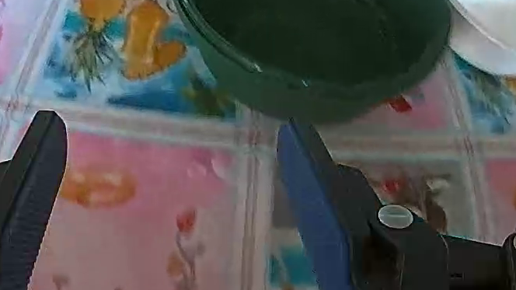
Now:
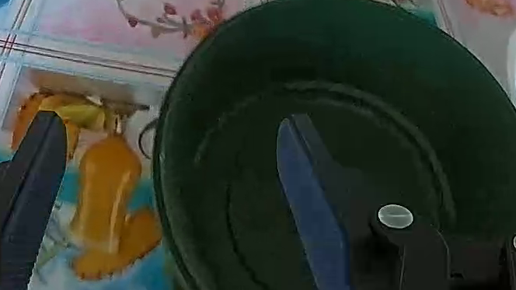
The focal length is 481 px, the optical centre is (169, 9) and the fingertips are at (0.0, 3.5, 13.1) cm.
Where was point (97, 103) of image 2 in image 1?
out of view
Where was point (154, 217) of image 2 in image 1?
[179, 42]
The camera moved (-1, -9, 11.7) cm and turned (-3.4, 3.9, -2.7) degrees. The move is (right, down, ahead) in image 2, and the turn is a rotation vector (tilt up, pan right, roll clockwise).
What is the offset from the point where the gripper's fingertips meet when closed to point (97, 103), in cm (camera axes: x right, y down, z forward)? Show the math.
Same point in image 1: out of view, so can't triangulate
Estimated depth ≈ 23.9 cm
Right of the camera ≈ -3.7 cm
Down from the camera ≈ 4.8 cm
From the fingertips = (right, down, depth) − fingertips = (-3.7, 4.8, 23.9) − (0.0, 3.5, 13.1) = (-3.7, 1.3, 10.8) cm
If I closed now, would that point be between the fingertips? no
